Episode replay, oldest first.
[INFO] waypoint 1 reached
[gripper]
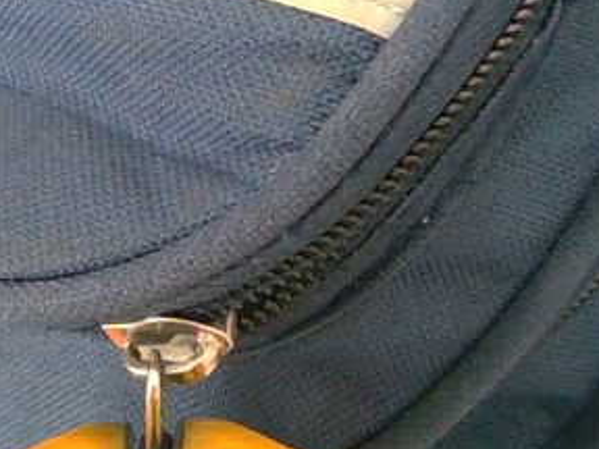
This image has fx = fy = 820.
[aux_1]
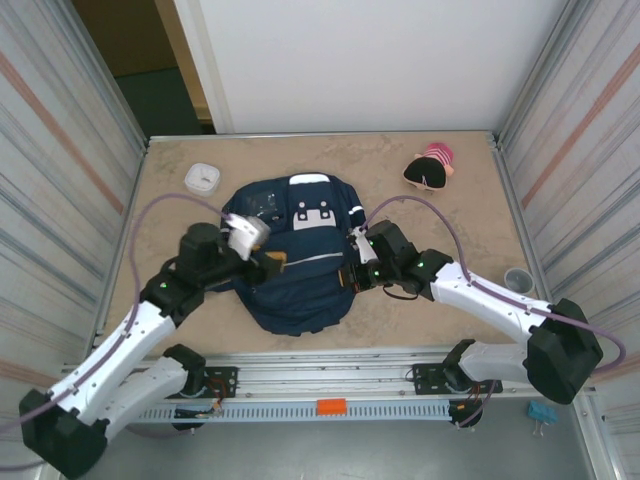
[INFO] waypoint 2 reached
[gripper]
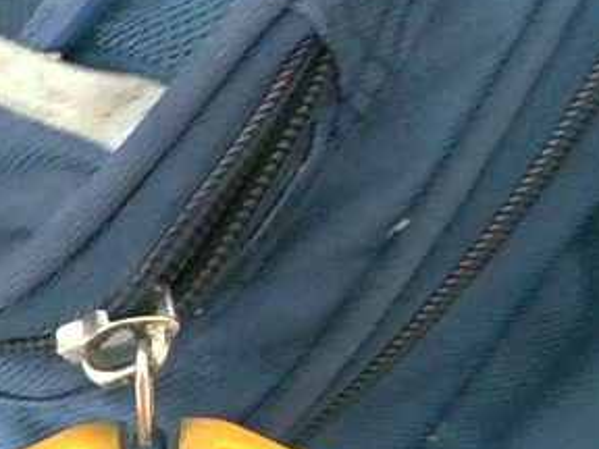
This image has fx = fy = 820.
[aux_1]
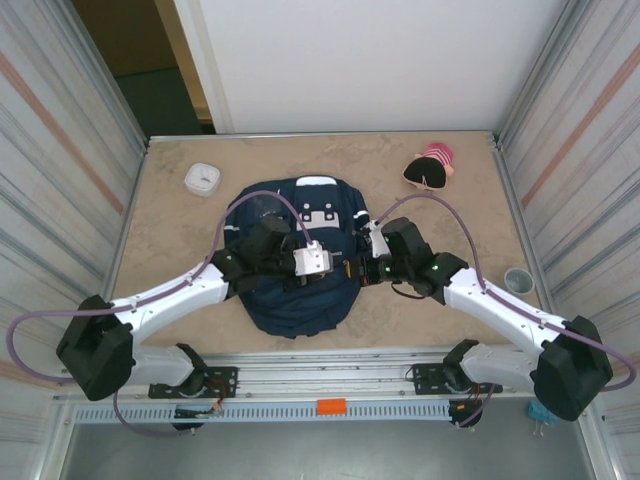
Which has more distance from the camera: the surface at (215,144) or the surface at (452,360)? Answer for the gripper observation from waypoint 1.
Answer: The surface at (452,360).
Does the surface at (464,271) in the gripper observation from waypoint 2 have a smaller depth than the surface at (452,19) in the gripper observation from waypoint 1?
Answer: No.
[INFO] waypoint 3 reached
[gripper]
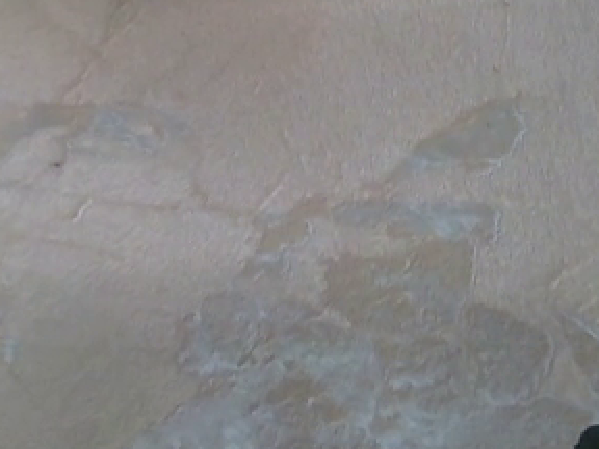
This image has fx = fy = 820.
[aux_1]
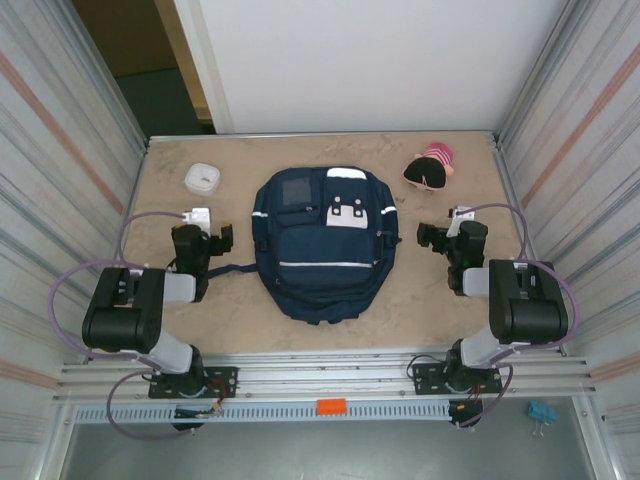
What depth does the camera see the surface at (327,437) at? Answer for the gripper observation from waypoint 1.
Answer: Approximately 0.115 m.
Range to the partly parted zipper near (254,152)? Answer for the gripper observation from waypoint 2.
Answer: Approximately 0.102 m.
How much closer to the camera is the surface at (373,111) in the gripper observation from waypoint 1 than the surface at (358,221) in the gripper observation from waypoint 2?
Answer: 0.026 m.
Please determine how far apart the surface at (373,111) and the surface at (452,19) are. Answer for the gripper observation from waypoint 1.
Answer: Approximately 0.013 m.
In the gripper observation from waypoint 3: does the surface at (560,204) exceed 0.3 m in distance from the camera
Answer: No.
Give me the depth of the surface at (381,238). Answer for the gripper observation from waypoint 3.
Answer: Approximately 0.169 m.
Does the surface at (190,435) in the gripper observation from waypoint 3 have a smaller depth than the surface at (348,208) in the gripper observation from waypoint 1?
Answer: No.
